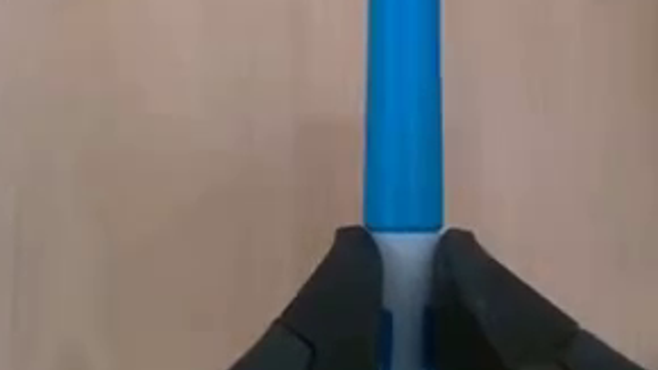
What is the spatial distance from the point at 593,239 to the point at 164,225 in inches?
4.34

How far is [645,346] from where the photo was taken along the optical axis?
0.190 m

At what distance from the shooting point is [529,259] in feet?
0.620

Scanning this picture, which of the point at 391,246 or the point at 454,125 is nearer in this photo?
the point at 391,246

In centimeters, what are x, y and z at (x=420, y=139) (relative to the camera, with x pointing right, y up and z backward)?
(1.3, 0.7, -10.4)

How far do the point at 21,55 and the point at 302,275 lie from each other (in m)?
0.090

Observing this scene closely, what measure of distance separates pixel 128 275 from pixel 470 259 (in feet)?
0.370

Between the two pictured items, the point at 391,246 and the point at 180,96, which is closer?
the point at 391,246

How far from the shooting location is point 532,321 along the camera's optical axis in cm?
7.5

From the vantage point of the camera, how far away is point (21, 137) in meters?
0.182

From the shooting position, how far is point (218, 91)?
186mm

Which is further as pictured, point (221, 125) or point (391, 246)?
point (221, 125)

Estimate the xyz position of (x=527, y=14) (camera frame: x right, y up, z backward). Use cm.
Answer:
(5.3, 4.5, -19.1)

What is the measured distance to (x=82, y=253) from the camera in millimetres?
181

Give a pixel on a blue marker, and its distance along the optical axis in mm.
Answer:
(402, 71), 105 mm

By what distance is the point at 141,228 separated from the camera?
0.600 ft

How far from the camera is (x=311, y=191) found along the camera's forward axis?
0.186 metres

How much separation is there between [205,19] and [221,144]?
0.032 meters
